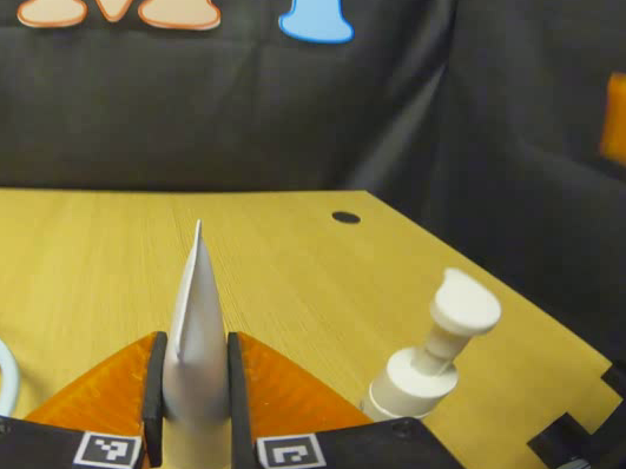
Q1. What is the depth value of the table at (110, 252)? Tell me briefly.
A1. Roughly 421 millimetres.

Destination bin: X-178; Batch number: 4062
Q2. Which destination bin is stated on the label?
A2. The stated destination bin is X-178.

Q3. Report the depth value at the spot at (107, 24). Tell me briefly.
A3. Estimated at 443 millimetres.

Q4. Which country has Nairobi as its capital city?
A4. Kenya

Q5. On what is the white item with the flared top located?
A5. On a wooden table

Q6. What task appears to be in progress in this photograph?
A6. Grasping a pale, pointed object

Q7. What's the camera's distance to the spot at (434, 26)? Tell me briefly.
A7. About 781 millimetres.

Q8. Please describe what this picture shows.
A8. A gripper with orange and black fingers holds a pale, pointed object over a wooden table, with a white item nearby and a dark cloth backdrop behind.

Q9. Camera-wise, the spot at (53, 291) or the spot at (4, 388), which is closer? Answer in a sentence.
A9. It's the spot at (4, 388).

